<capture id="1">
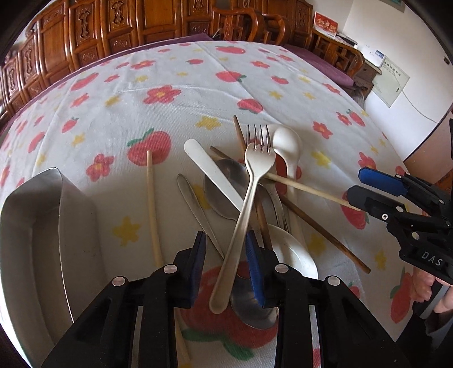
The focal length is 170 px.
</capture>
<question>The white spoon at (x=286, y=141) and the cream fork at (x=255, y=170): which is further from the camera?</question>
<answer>the white spoon</answer>
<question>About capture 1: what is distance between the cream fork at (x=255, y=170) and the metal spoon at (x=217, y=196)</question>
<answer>3.9 centimetres</answer>
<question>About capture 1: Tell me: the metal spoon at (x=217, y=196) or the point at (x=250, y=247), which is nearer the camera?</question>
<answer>the point at (x=250, y=247)</answer>
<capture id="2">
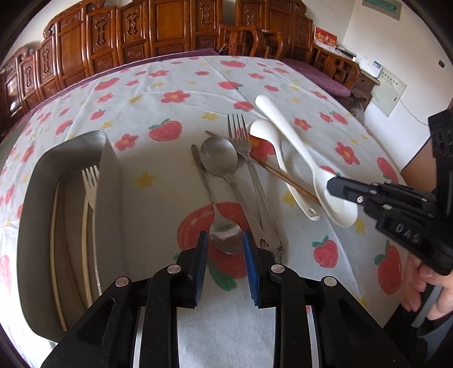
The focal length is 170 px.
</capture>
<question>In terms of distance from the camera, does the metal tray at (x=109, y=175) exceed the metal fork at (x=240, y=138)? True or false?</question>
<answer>false</answer>
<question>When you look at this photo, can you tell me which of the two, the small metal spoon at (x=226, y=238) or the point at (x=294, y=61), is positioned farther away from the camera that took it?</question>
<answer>the point at (x=294, y=61)</answer>
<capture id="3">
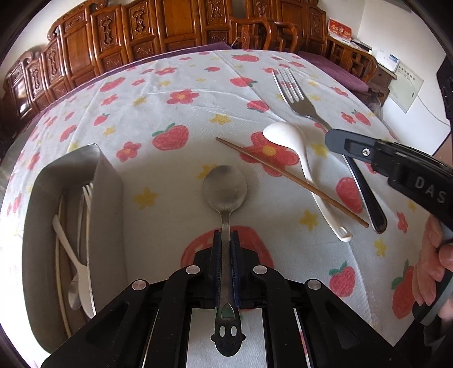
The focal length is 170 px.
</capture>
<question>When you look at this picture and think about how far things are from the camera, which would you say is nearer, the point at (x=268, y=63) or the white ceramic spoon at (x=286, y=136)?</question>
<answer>the white ceramic spoon at (x=286, y=136)</answer>
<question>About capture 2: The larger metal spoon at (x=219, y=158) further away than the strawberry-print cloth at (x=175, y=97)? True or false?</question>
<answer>false</answer>
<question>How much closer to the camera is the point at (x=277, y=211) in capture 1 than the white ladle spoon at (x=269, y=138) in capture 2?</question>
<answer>6.7 centimetres</answer>
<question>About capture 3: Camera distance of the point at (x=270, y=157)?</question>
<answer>19.6 centimetres</answer>
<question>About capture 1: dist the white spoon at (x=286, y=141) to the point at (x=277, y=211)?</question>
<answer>6.9 centimetres</answer>
